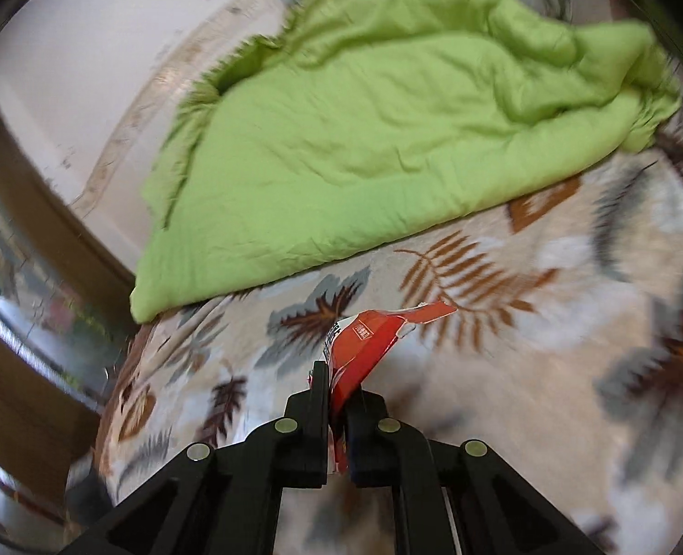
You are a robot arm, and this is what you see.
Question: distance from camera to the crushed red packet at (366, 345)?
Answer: Approx. 10.3 cm

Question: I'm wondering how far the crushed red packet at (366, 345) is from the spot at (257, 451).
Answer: Approx. 5.5 cm

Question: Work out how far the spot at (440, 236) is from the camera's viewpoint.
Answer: Approx. 31.7 cm

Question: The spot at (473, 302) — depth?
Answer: Approx. 23.5 cm

